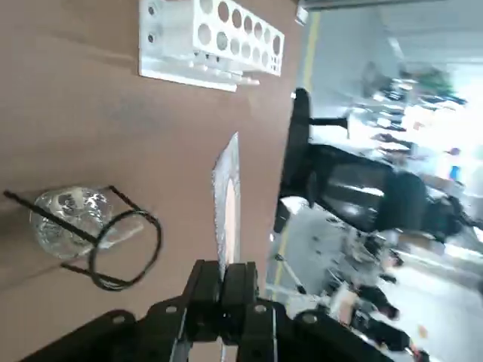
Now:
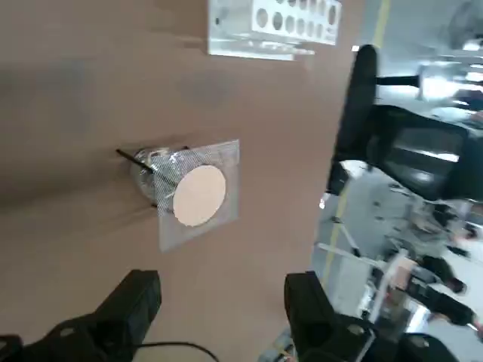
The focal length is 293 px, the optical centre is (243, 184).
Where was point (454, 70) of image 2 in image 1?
[368, 116]
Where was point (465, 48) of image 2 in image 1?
[374, 98]
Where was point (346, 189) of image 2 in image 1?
[287, 226]
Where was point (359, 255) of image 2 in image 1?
[304, 292]
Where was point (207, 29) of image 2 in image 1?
[138, 47]
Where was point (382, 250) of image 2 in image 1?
[324, 284]
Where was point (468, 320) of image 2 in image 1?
[404, 344]
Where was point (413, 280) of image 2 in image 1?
[356, 313]
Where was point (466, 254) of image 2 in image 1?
[394, 281]
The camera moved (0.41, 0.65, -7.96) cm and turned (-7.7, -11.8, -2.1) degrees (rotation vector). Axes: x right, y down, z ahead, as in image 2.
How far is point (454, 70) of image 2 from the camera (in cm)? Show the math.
Match in image 1: (368, 116)
Lens distortion: small
Without the rotation = (368, 116) rotated by (7.7, 11.8, 2.1) degrees = (459, 68)
Disparity in x = 459 - 454 = 5 px, too small to triangulate
Estimated depth: about 448.1 cm
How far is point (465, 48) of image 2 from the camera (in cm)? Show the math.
Match in image 1: (374, 98)
Lens distortion: small
Without the rotation = (374, 98) rotated by (7.7, 11.8, 2.1) degrees = (470, 45)
Disparity in x = 470 - 465 = 5 px, too small to triangulate
Estimated depth: about 448.9 cm
